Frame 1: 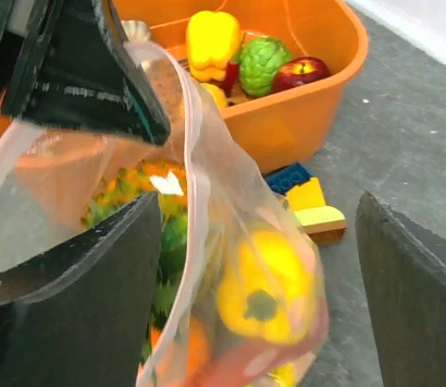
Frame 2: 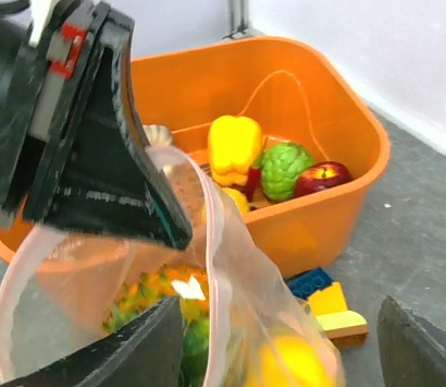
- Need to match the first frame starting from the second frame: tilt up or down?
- Down.
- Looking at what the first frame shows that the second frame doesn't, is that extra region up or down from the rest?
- Down.
